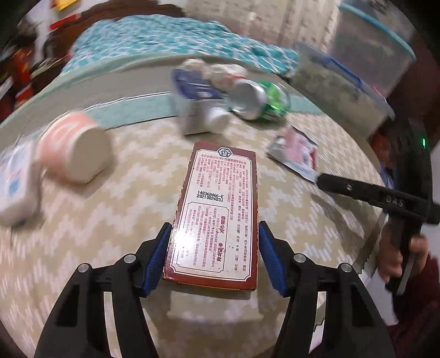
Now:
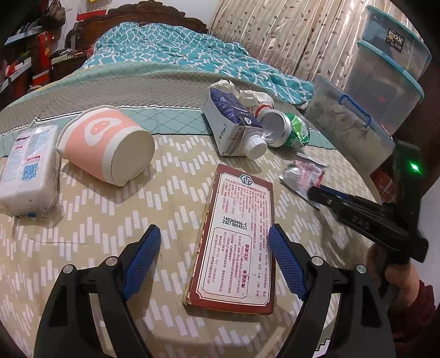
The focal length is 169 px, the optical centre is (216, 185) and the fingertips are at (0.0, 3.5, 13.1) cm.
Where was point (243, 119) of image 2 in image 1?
[199, 94]
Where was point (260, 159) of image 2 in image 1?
[229, 131]
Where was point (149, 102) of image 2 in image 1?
[119, 96]
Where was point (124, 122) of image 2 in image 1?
[81, 124]
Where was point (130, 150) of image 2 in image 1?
[85, 149]
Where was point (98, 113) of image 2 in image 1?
[62, 120]
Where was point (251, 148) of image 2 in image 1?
[210, 121]
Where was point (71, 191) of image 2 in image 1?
[51, 195]
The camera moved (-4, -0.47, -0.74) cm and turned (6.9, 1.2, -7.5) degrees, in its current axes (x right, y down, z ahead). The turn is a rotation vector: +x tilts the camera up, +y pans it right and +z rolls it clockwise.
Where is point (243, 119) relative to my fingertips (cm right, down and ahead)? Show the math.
Same point in image 1: (199, 94)
Lens distortion: too large to triangulate
Estimated depth ≈ 17.8 cm
Right of the camera ≈ 3.1 cm
Down from the camera ≈ -7.3 cm
From the fingertips = (right, down, depth) - fingertips = (3.1, -7.3, 17.8) - (0.0, 3.5, 13.1) = (3.1, -10.8, 4.7) cm
Would closing now pinch that exact spot? no
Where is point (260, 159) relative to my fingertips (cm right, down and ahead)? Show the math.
Same point in image 1: (229, 131)
Lens distortion: small
Corrected for the turn = (229, 131) rotated by (-6.9, -1.2, 7.5) degrees = (231, 155)
Disparity in x = 231 - 260 = -29 px
Pixels from centre = 231 - 216 = 15 px
Depth = (focal length · move right - pixels from centre · move ahead) / disparity = (169 · (-4) - 15 · (-0.74)) / (-29) = (-676 - (-11.1)) / (-29) = -664.9 / (-29) = 22.9 cm
Right of the camera ≈ 6.2 cm
Down from the camera ≈ -3.6 cm
From the fingertips = (right, down, depth) - fingertips = (6.2, -3.6, 22.9) - (0.0, 3.5, 13.1) = (6.2, -7.1, 9.8) cm
Would closing now pinch that exact spot? no
